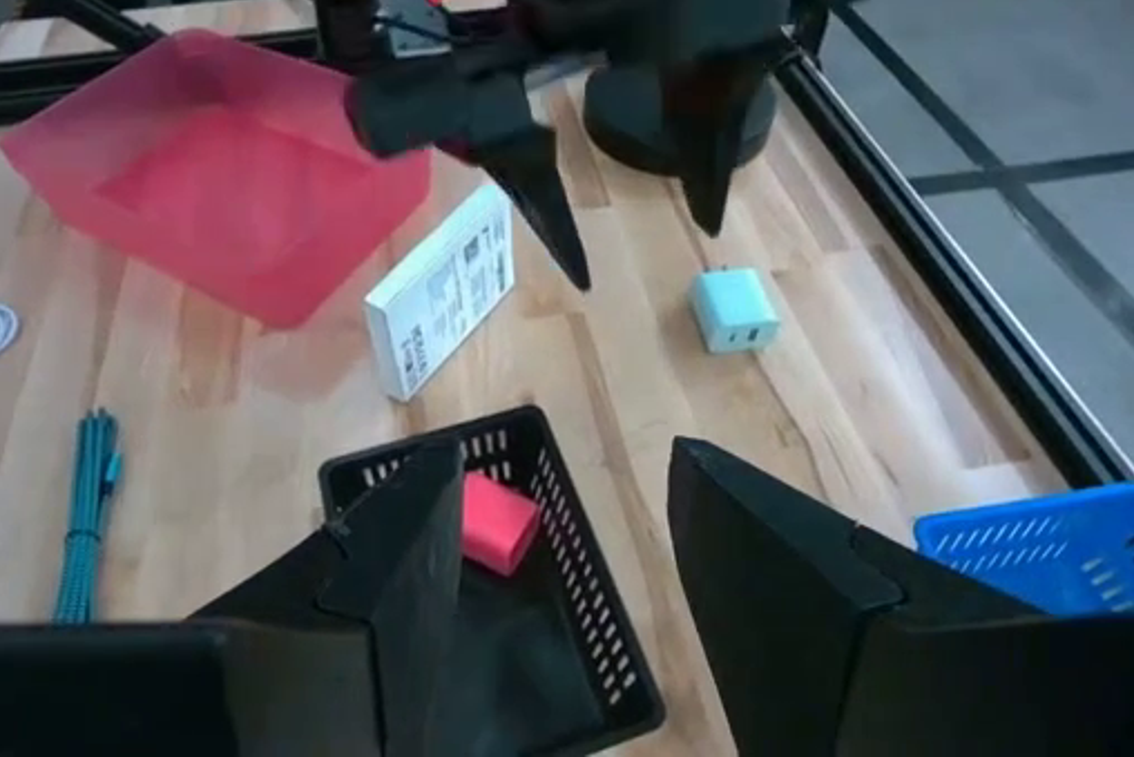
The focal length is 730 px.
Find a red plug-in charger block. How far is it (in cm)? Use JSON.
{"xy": [501, 512], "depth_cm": 35.8}
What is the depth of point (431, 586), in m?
0.076
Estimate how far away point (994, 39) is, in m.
2.388
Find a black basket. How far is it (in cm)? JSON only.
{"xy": [545, 682], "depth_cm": 33.7}
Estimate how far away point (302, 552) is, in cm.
7.0
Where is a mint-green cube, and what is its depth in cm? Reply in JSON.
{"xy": [740, 322], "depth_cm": 44.0}
